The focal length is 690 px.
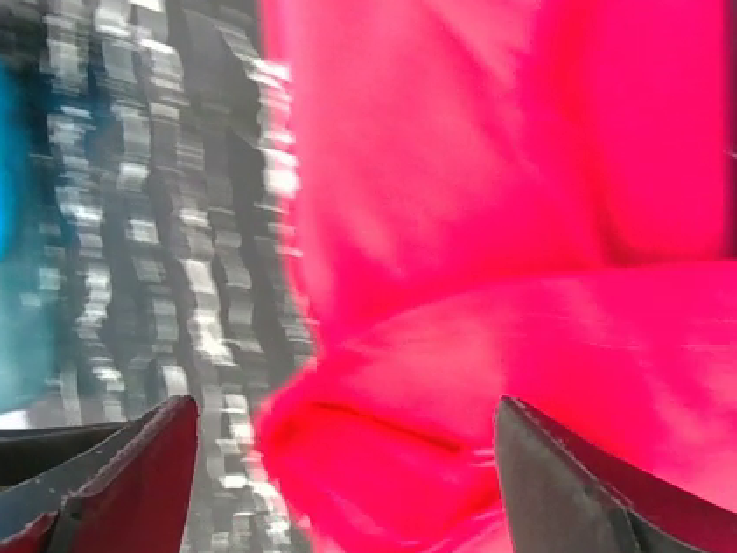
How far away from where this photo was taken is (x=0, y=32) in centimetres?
61.2

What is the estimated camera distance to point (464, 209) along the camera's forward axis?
9.04 inches

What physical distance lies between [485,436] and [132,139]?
0.320 metres

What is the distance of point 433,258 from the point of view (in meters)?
0.239

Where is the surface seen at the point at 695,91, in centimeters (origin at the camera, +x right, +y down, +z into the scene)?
(8.7, -4.9, 18.7)

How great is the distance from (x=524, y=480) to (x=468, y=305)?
0.104m

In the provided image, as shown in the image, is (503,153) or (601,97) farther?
(503,153)

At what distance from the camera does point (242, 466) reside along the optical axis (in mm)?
381

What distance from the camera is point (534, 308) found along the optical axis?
0.210m

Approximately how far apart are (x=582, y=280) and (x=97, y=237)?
39.7 cm

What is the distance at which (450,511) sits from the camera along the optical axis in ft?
0.685

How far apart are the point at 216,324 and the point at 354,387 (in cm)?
15.8

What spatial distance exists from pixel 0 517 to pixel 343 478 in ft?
0.564

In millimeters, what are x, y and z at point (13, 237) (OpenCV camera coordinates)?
(-318, -35, 607)

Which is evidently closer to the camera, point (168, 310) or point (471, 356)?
point (471, 356)

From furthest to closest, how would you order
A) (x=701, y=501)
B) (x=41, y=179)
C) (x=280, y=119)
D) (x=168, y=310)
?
(x=41, y=179), (x=168, y=310), (x=280, y=119), (x=701, y=501)

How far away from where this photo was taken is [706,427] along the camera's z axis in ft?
0.597

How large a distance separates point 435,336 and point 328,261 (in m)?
0.055

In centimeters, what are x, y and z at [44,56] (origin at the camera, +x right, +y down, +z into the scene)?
(-25.5, -17.2, 54.2)

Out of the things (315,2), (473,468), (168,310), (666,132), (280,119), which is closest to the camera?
(666,132)

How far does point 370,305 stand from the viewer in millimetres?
253

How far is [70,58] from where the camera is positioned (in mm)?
505

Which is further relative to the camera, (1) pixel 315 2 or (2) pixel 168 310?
(2) pixel 168 310
